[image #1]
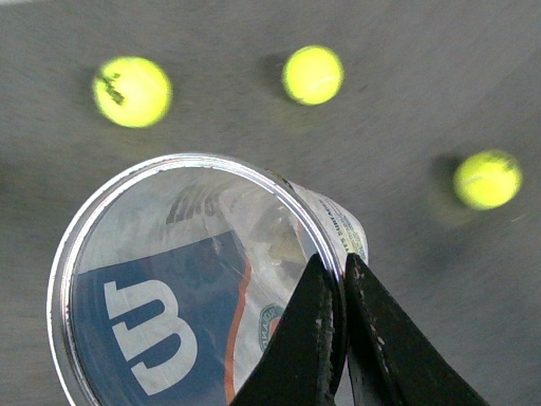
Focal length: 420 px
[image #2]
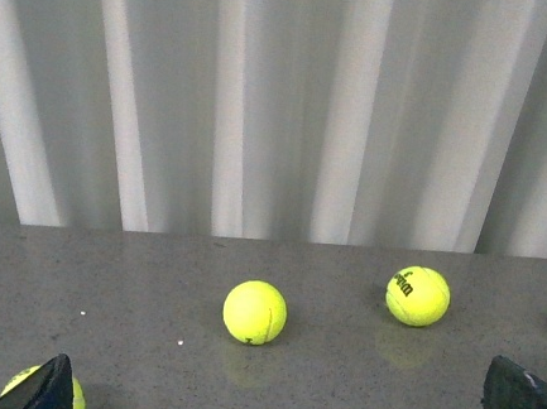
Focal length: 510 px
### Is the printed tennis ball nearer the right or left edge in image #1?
left

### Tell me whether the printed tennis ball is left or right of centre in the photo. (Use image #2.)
right

